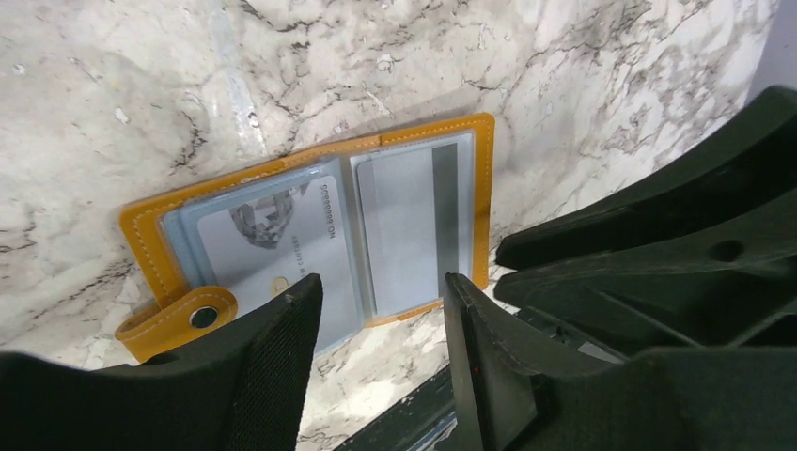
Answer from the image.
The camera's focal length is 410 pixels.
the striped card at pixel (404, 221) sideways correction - 0.009 m to the right
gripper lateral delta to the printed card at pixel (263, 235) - 0.045 m to the left
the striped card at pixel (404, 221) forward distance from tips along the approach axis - 0.050 m
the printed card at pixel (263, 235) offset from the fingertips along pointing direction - 0.017 m
